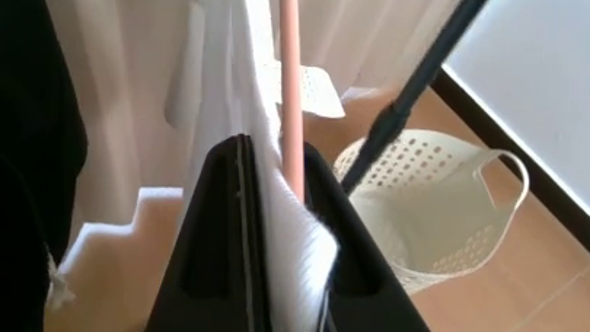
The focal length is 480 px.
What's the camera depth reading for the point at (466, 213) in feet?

Approximately 3.8 feet.

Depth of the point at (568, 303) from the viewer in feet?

Approximately 4.3 feet.

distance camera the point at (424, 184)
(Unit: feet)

Approximately 4.1 feet.

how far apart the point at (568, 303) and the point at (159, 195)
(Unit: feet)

Approximately 3.6 feet.

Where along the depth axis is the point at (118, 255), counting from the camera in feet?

Approximately 3.8 feet.

